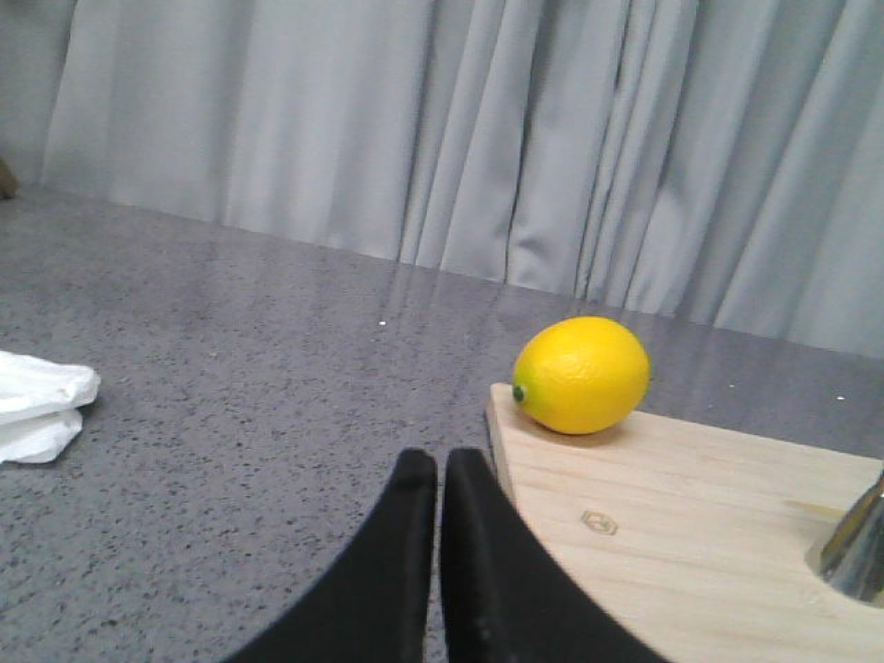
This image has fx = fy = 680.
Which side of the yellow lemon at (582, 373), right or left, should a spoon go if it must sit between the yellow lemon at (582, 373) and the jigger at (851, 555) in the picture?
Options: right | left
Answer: right
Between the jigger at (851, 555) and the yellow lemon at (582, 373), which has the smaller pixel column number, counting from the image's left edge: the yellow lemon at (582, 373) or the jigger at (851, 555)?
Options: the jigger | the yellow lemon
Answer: the yellow lemon
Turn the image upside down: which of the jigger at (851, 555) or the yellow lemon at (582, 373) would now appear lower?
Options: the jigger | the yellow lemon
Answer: the yellow lemon
